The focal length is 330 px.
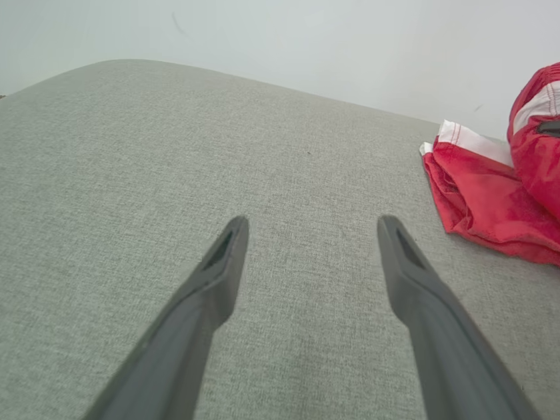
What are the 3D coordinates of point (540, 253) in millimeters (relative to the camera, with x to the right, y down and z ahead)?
(178, 30, 208)

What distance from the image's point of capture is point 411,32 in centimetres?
50.0

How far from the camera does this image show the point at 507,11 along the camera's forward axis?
0.459 metres

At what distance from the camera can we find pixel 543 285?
0.660ft

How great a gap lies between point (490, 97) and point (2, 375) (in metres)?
0.684

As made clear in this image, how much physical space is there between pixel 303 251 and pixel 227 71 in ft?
1.592

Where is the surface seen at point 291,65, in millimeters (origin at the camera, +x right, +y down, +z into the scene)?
(19, -256, 561)

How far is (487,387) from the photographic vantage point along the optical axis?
5.5 cm

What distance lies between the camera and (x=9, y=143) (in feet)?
0.825

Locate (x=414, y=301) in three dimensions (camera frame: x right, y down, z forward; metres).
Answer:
(0.031, 0.022, 0.076)

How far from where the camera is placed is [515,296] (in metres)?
0.193

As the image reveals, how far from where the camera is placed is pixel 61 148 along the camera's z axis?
248 millimetres

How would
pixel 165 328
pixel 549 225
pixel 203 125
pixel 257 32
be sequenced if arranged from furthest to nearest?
pixel 257 32 → pixel 203 125 → pixel 549 225 → pixel 165 328

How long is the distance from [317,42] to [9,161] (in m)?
0.464

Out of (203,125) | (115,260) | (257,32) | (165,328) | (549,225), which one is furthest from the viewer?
(257,32)

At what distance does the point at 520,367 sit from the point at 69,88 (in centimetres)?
44.1

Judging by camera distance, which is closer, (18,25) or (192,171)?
(192,171)

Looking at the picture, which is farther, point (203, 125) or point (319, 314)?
point (203, 125)

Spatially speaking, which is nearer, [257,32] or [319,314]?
[319,314]

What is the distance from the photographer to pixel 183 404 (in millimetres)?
65

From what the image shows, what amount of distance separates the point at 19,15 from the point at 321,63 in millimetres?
552

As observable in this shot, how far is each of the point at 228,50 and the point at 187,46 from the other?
0.073m

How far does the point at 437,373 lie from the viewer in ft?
0.206
